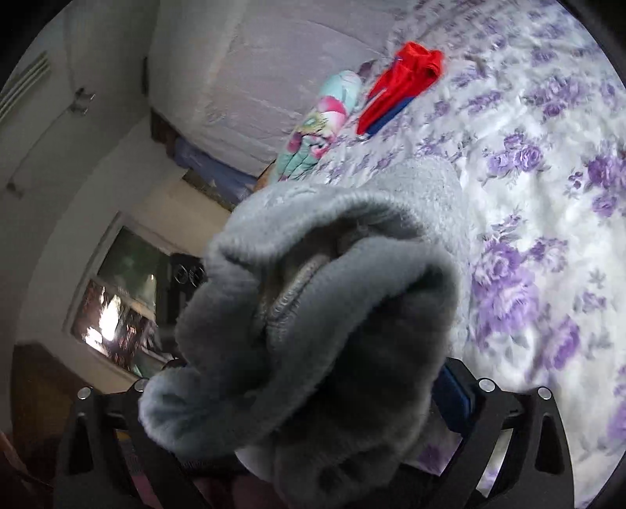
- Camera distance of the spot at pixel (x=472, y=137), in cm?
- 14.0cm
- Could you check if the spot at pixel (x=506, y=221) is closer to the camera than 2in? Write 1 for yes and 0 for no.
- 0
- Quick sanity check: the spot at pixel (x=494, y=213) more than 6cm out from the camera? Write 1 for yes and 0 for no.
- 1
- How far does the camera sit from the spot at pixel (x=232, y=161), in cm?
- 128.4cm
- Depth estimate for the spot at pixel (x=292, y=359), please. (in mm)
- 61mm
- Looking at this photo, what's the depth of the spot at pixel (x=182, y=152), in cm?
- 151.3cm
